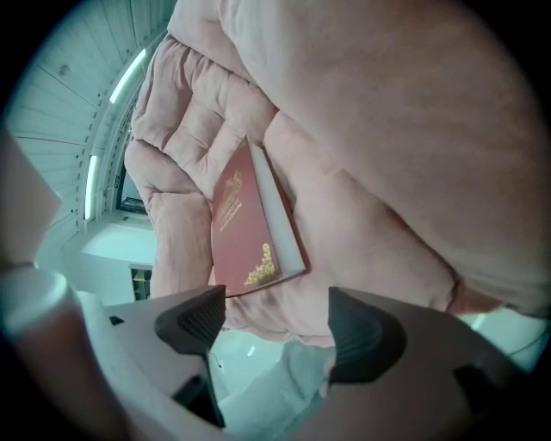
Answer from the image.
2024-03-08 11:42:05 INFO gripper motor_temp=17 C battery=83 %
Need depth of the book at pixel (241,226) from the camera. -> Roughly 16.3 centimeters.
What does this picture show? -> A dark red book with gold decoration rests on a padded pink cushioned surface, with the two dark jaws of a gripper in front of it.
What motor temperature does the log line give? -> The log line gives a motor temperature of 17 C.
Camera distance of the point at (324,228)? -> Roughly 11.7 centimeters.
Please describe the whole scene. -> A wide-angle camera looks past a gripper's two dark jaws at a red hardcover with gold markings lying on a soft, pale pink tufted cushion. Behind it is a room with a pale greenish tint, a panelled ceiling and bright strip lights. The corners of the view are black.
Now find how far the book at pixel (241,226) is from the point at (219,202). -> Roughly 11.5 centimeters.
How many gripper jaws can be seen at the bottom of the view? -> There are two gripper jaws.
